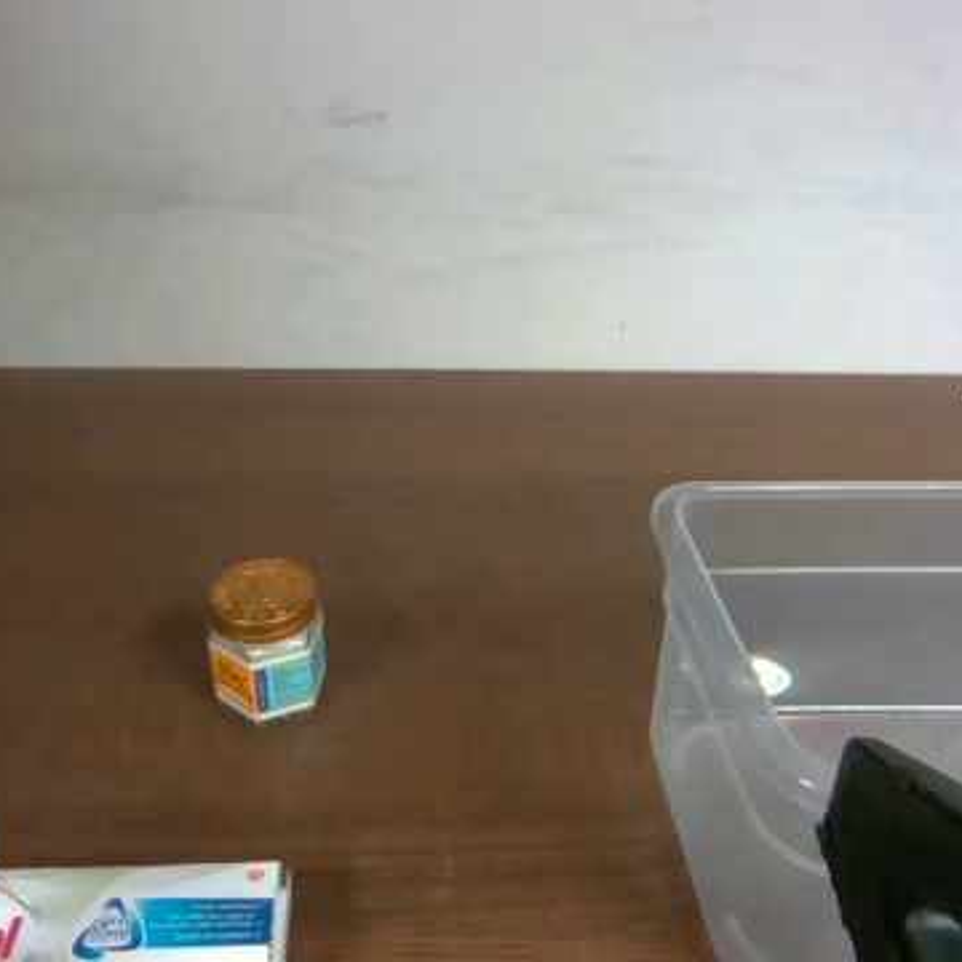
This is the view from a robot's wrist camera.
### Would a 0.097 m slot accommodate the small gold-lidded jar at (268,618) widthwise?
Yep

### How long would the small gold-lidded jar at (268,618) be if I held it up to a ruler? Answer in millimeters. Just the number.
61

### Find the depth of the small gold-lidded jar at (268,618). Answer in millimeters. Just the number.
319

